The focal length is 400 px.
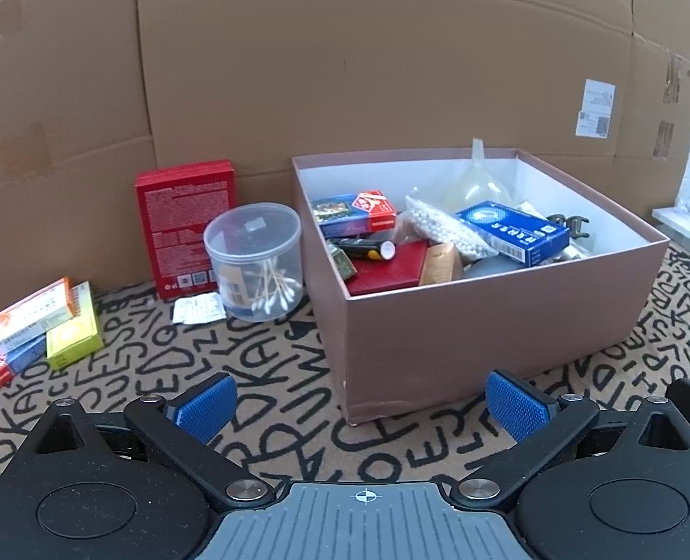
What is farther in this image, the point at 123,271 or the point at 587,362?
the point at 123,271

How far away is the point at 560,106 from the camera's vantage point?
46.0cm

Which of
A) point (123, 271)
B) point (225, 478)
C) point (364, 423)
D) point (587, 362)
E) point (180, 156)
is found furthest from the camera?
point (123, 271)

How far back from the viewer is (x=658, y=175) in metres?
0.600

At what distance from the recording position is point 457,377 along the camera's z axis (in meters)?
0.274

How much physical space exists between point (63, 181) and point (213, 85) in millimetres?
206

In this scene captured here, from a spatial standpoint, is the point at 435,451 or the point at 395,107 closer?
the point at 435,451

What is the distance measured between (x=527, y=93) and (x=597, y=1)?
0.208m

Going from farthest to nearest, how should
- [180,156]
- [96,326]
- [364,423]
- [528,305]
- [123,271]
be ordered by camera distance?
[123,271] → [180,156] → [96,326] → [364,423] → [528,305]

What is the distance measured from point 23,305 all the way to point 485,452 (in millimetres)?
509

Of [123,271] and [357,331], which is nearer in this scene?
[357,331]

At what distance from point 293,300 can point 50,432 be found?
0.322 meters

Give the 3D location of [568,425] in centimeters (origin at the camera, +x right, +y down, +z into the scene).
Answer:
(5.1, 3.3, 7.5)

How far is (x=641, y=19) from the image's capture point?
396mm

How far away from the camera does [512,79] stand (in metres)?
0.425

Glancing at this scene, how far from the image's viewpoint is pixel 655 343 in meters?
0.323

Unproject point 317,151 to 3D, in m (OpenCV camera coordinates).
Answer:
(-0.031, -0.144, 0.426)

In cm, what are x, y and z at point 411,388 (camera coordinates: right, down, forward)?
(4.6, 7.7, 26.8)

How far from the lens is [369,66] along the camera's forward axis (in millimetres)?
384

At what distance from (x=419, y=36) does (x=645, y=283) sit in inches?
13.70

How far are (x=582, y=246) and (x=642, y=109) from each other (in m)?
0.392

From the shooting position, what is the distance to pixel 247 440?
26.8 cm

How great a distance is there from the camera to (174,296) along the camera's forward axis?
42.1cm
